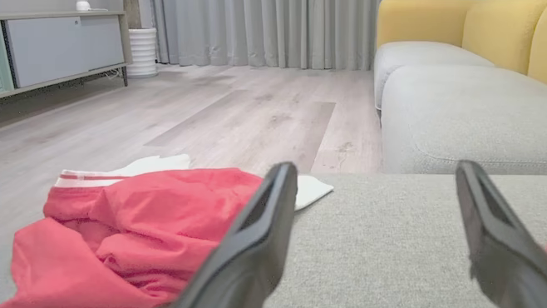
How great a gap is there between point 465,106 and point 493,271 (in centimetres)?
88.5

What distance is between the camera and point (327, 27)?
3753mm

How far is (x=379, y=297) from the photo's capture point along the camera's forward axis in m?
0.283

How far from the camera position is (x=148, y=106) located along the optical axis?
257.0 cm

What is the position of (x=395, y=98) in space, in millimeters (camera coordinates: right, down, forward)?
(371, -171, 1203)

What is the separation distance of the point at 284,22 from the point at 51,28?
1976mm

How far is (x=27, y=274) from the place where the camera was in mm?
360

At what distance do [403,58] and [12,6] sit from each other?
88.77 inches

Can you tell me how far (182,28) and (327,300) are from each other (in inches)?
159.99

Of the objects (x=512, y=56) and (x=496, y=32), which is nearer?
(x=512, y=56)

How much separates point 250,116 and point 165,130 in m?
0.421

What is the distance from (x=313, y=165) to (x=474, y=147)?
36.41 inches

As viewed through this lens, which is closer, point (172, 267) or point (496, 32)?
point (172, 267)

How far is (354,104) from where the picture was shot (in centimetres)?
245.0

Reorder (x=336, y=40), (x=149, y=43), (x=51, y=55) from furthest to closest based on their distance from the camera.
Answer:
(x=336, y=40)
(x=149, y=43)
(x=51, y=55)

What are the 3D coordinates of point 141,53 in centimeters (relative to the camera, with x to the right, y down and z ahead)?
(-97.3, -76.8, 338.3)

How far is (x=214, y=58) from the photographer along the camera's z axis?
161.02 inches

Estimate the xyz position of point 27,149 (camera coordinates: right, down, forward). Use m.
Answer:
(-0.970, -0.021, 1.894)

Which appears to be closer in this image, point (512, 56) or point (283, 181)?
point (283, 181)

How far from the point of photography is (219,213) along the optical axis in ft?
1.101

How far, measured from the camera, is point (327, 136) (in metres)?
1.896

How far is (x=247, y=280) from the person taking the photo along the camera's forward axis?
0.078 metres

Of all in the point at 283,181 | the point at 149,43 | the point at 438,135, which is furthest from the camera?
the point at 149,43
